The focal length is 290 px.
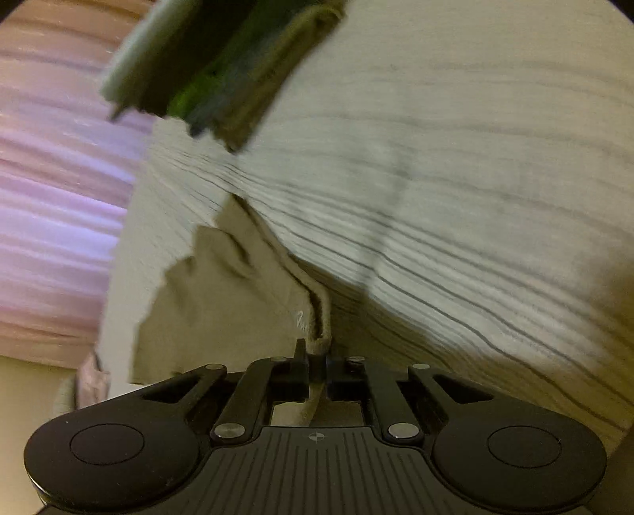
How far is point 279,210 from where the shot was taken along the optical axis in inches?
12.69

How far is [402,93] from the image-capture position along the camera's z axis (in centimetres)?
21.8

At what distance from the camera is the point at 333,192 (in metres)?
0.27

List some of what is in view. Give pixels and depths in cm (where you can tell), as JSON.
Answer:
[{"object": "pale wood-grain table", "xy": [456, 198], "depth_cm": 17.9}, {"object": "khaki garment", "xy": [222, 293]}]

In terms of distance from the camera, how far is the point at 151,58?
0.27 m

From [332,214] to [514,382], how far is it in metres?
0.20

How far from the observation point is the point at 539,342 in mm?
126

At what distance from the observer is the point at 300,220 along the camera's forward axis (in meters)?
0.29

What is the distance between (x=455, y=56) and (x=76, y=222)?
184.6 centimetres

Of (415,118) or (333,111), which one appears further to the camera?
(333,111)

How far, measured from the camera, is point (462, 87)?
0.569 ft

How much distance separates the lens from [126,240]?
93.0 centimetres

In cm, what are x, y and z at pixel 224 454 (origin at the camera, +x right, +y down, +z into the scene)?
(-1.7, 3.5, 5.1)

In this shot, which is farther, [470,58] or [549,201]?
[470,58]

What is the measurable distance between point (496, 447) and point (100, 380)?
135.9 cm

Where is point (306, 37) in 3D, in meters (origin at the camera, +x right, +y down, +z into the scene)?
(-0.005, -0.330, 0.303)

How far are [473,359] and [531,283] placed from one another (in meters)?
0.06
